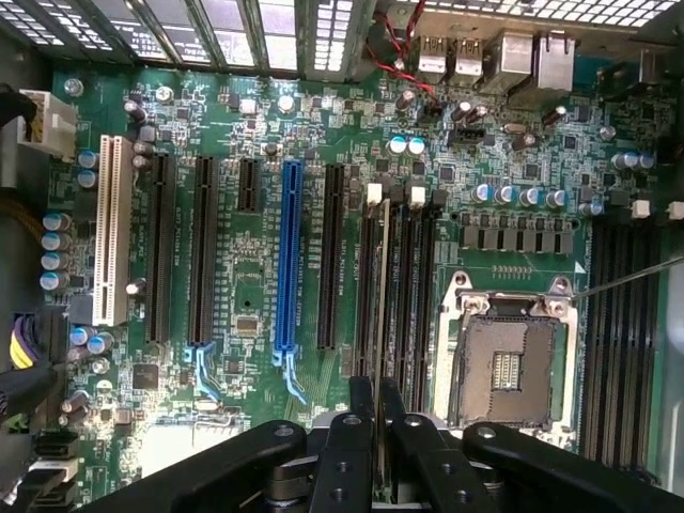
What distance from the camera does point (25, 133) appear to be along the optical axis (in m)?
0.173

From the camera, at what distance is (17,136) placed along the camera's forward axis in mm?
174

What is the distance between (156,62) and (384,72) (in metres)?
0.110

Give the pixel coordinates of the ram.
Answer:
(383, 310)

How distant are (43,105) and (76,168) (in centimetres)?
3.2

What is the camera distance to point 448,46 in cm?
20.3

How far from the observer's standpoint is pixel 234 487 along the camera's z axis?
0.086 meters

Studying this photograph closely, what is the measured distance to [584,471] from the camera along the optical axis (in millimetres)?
84

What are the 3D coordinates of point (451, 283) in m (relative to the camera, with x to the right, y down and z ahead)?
(0.056, 0.011, 0.215)

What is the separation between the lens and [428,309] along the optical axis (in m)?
0.211

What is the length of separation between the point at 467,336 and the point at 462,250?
0.044 metres

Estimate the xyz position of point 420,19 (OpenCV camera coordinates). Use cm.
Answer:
(3.5, -10.6, 18.2)

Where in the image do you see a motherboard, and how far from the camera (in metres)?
(257, 96), 0.206 metres

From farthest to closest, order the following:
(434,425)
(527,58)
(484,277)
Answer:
(484,277), (527,58), (434,425)

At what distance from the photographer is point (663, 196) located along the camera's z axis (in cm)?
22.6

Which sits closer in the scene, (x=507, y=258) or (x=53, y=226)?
(x=53, y=226)

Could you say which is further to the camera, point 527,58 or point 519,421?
point 519,421

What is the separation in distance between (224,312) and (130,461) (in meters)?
0.086

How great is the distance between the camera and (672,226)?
218 millimetres
